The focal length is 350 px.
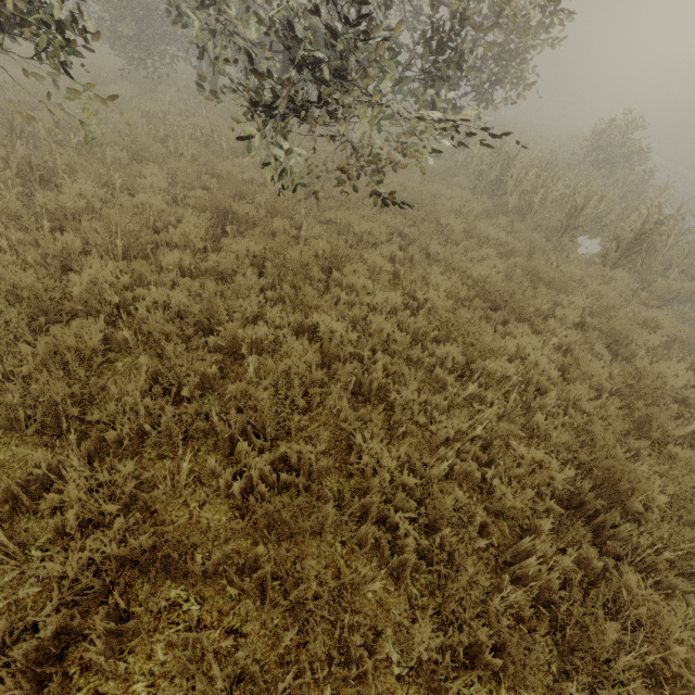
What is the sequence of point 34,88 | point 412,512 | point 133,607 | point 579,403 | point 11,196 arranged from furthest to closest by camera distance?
point 34,88 → point 11,196 → point 579,403 → point 412,512 → point 133,607

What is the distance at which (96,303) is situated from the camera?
4.07 meters

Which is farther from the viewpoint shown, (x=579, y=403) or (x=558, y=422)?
(x=579, y=403)

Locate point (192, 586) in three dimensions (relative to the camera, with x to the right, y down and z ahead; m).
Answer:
(-1.15, 1.78, 2.58)

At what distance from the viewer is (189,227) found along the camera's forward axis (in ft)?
17.9

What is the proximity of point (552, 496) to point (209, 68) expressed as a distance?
24.0 meters

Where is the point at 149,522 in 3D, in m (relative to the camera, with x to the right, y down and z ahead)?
(-1.58, 1.40, 2.77)

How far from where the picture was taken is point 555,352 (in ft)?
19.2

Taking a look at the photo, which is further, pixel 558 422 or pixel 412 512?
pixel 558 422

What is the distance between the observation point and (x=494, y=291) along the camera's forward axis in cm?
632

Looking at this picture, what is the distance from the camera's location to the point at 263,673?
2.27 metres

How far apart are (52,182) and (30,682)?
758cm

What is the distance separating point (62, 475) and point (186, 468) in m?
1.03

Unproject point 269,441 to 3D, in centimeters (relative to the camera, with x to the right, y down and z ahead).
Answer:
(-76, 92, 340)

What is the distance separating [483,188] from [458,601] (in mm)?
12590

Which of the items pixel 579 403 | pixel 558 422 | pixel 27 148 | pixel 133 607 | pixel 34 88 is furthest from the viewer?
pixel 34 88

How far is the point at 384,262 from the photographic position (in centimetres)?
650

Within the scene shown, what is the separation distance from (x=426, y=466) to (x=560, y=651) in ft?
5.56

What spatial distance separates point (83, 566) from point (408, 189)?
1097 centimetres

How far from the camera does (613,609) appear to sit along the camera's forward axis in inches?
111

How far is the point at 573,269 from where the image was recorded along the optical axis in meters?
8.02

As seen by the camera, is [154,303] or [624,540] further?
[154,303]

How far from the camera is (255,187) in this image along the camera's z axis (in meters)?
8.36
